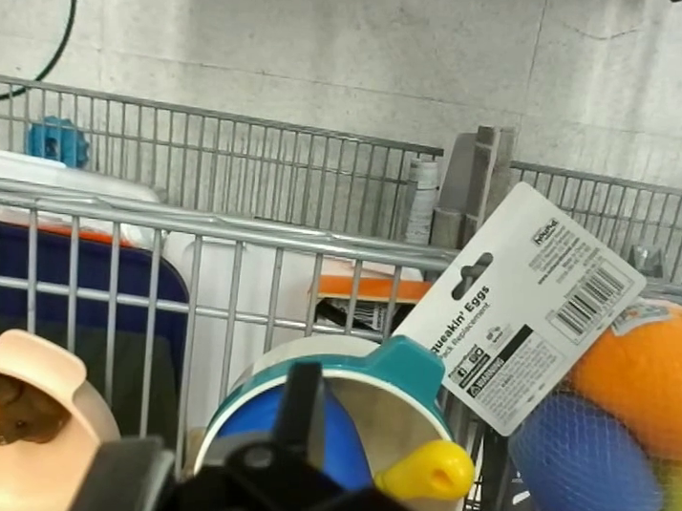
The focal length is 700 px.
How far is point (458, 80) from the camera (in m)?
1.008
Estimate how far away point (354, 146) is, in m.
0.972
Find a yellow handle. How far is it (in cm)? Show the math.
Position in the image: (432, 470)
Endpoints: (423, 444), (425, 500)
Span in the image = √((425 - 423)² + (500 - 444)²) = 56 px
Physical span ≈ 2.6 cm
Distance from the camera = focal length × physical span / span in the image = 700 × 2.6 / 56 = 32.5 cm
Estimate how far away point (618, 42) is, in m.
0.990
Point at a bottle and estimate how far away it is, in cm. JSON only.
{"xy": [347, 438], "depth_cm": 32.2}
